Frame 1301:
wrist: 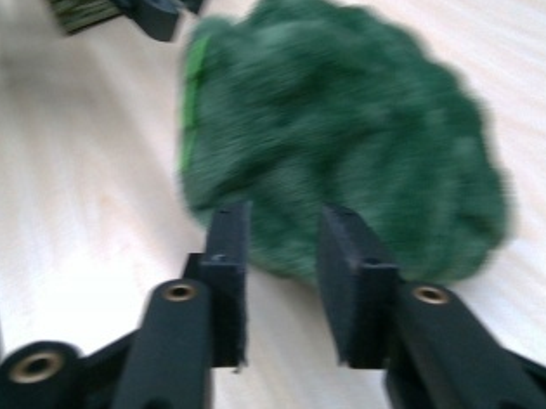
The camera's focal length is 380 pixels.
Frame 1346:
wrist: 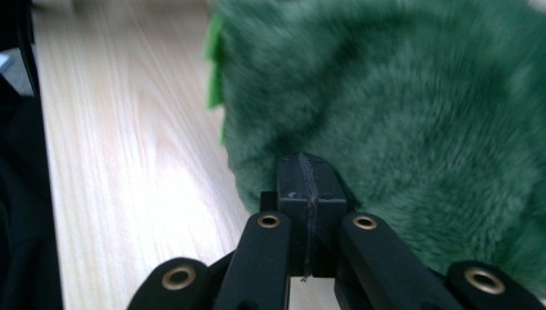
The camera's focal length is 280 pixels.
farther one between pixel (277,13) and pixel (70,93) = pixel (70,93)
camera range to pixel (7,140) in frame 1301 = 9.6 inches
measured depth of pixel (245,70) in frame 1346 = 3.5 inches
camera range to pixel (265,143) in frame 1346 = 3.9 inches
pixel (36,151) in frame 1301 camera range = 9.3 inches
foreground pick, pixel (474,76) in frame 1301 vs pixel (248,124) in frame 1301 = pixel (248,124) in frame 1301
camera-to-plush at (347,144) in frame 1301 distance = 5.4 inches
